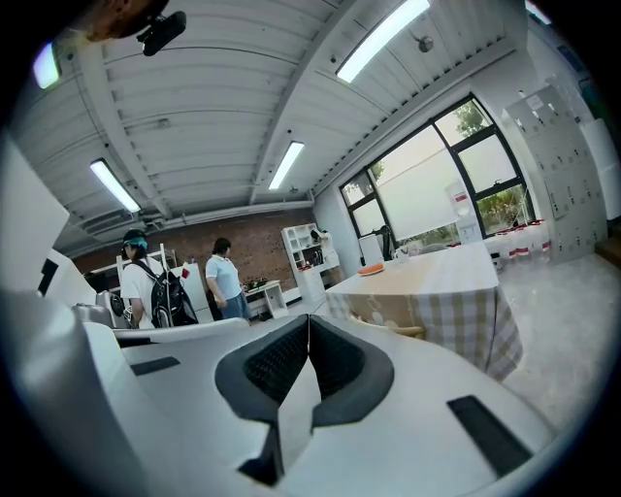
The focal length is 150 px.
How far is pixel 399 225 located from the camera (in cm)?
276.1

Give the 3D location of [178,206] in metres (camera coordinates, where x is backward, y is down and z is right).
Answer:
(-2.468, -0.859, -2.910)

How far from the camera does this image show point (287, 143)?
7.000ft

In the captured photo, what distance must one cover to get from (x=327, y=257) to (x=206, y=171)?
2919 millimetres

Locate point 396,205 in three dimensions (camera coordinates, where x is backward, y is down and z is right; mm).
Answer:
(-2721, -836, 1746)

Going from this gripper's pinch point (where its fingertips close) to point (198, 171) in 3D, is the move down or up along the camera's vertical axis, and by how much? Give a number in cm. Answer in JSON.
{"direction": "up", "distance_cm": 130.0}

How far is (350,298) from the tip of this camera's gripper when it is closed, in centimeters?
65.2

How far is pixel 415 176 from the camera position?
2.247m

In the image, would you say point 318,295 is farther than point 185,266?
Yes

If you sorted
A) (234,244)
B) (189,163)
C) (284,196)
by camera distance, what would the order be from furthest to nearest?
(284,196)
(234,244)
(189,163)

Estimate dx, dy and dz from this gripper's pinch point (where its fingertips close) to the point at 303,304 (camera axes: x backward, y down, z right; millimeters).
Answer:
(-3141, 1307, -192)

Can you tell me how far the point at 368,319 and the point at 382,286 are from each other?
0.172 meters

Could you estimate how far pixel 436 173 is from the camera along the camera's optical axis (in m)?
1.936

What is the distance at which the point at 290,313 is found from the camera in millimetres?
2901

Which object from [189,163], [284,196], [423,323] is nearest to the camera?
[423,323]

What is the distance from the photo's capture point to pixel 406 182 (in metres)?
2.432

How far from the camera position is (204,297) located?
2191 millimetres

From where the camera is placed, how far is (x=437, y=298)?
0.357 metres

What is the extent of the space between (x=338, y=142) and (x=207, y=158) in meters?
2.328

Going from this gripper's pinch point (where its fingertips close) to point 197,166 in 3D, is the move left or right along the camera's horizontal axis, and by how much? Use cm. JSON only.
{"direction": "left", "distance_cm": 182.8}

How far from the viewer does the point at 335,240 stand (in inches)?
158.51

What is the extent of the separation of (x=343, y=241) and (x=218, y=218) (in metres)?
3.114

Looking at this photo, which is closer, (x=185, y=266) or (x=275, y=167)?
(x=185, y=266)

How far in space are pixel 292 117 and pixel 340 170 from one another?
1835 mm

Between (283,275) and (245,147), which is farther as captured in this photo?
(283,275)

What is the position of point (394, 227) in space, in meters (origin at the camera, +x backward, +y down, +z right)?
(-2.859, -0.385, 1.757)

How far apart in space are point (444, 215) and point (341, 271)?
2.381 meters
